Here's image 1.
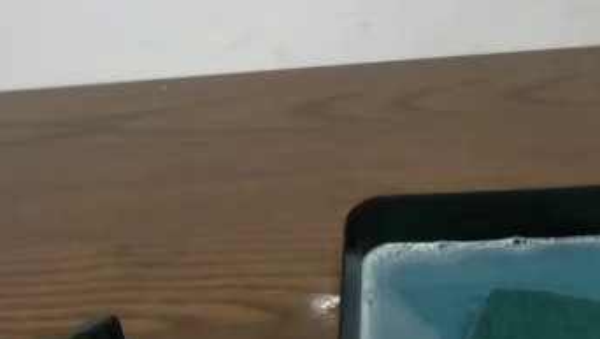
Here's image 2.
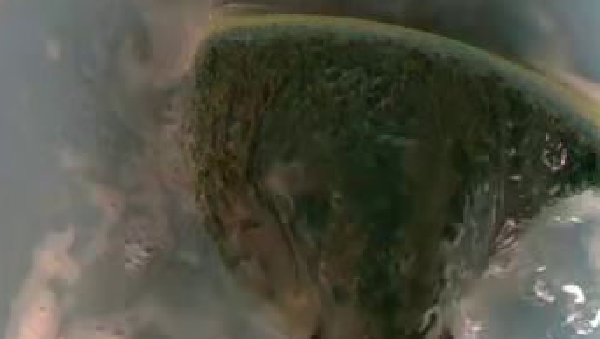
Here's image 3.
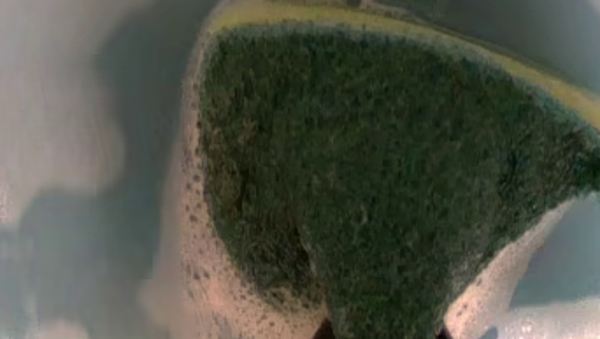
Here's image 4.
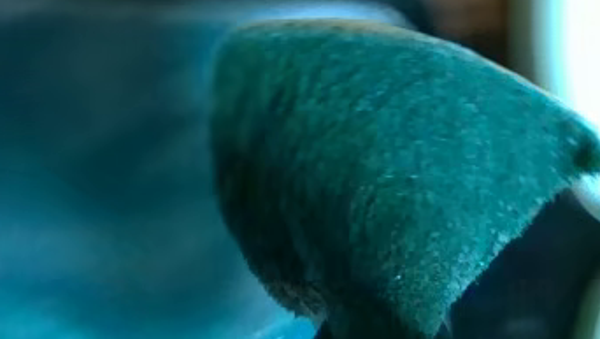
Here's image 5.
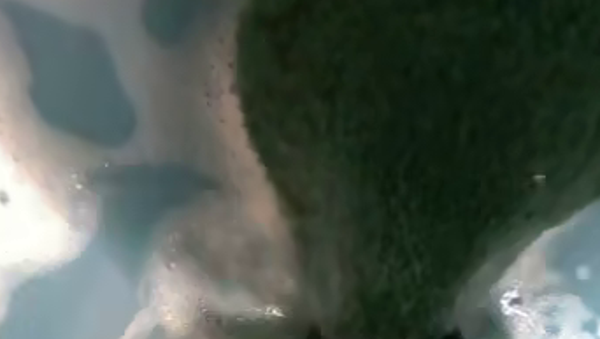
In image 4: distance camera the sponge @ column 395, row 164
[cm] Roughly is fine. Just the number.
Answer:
8
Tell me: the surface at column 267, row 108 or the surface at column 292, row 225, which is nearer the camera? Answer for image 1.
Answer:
surface at column 292, row 225
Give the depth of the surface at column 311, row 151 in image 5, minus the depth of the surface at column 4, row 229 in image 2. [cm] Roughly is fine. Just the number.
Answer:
-2
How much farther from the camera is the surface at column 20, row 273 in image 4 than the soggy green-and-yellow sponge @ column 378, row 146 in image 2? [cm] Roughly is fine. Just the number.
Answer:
7
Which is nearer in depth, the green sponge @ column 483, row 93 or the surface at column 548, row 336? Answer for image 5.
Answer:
green sponge @ column 483, row 93
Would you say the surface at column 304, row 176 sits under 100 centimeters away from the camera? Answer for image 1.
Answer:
yep
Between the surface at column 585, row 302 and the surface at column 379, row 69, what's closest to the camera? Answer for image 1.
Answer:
surface at column 585, row 302
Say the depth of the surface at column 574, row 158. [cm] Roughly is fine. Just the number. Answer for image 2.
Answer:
8
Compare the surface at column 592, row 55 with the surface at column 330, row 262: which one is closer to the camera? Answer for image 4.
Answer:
surface at column 330, row 262
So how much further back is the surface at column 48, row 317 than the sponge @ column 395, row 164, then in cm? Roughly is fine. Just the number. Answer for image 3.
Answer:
3
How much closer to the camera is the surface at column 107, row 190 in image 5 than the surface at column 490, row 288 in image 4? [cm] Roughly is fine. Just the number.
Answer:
11
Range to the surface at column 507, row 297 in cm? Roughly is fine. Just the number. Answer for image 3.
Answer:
10
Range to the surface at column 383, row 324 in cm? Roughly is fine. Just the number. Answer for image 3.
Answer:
8
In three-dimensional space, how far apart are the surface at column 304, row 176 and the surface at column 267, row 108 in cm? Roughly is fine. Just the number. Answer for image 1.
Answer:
13
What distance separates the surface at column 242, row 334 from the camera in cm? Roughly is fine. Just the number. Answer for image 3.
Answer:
10
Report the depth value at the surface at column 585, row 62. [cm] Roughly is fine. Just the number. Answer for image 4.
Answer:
24
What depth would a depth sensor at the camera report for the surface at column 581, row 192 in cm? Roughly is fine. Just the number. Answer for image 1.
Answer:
32
